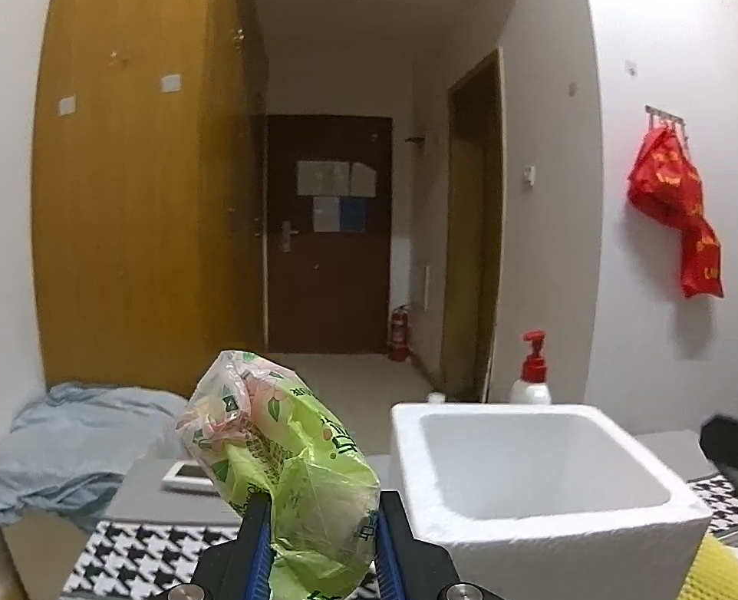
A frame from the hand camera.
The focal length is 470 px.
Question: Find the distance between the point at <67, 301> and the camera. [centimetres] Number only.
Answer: 131.9

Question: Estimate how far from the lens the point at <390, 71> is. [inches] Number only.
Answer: 150.8

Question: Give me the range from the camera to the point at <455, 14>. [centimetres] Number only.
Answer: 269.4

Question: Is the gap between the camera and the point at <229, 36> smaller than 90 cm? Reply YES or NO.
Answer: NO

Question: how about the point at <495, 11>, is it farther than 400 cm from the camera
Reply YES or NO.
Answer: NO

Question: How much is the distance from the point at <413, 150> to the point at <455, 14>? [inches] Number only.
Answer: 54.0

